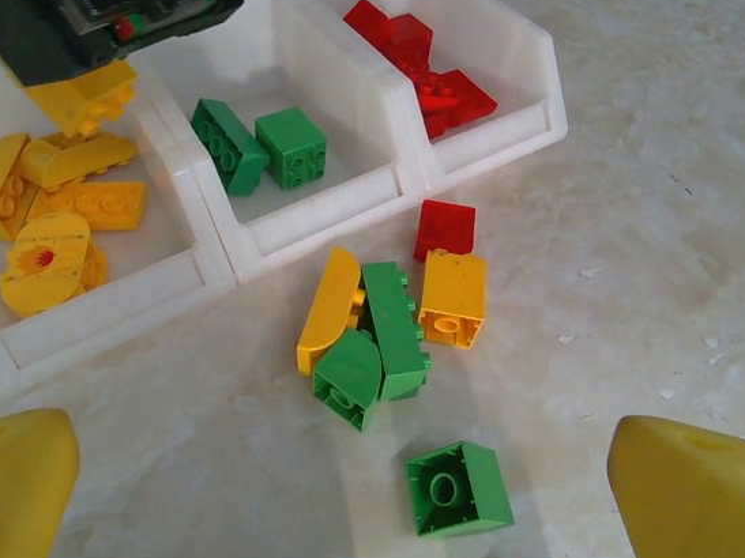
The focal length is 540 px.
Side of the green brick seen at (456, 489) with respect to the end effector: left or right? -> Right.
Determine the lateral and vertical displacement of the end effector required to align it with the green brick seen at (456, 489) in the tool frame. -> Right 0.048 m; down 0.116 m.
